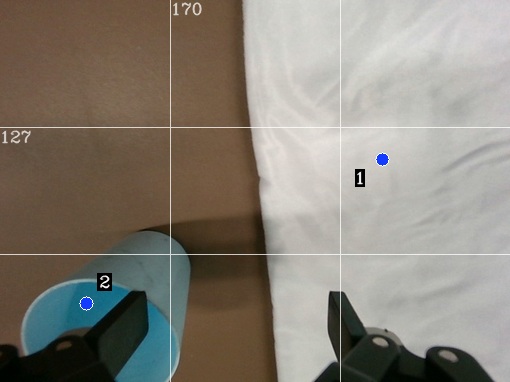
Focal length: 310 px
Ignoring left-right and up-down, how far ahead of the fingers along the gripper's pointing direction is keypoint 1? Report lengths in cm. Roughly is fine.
Around 4 cm forward.
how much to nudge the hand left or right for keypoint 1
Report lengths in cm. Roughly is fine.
From here, 9 cm to the right.
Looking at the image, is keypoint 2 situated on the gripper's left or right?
Left, I think.
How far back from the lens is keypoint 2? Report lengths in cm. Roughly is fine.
About 19 cm.
